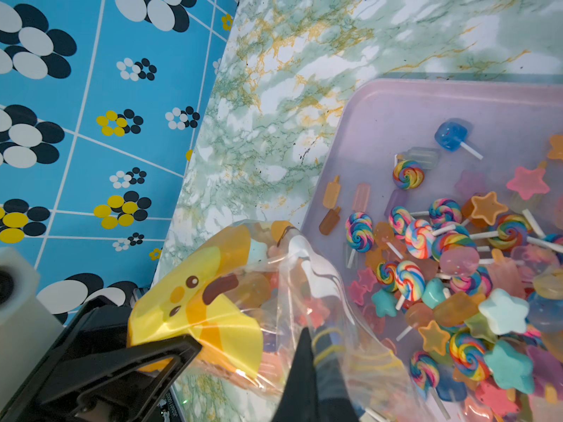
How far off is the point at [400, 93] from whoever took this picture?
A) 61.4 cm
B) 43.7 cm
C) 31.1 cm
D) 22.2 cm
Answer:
D
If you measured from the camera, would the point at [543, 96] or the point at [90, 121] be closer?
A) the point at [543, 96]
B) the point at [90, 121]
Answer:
A
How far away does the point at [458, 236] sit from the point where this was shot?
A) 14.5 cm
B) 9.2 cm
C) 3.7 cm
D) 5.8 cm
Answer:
A
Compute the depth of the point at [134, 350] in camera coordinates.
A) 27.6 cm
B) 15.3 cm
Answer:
B
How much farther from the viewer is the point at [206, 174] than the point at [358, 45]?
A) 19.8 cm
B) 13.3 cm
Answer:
A
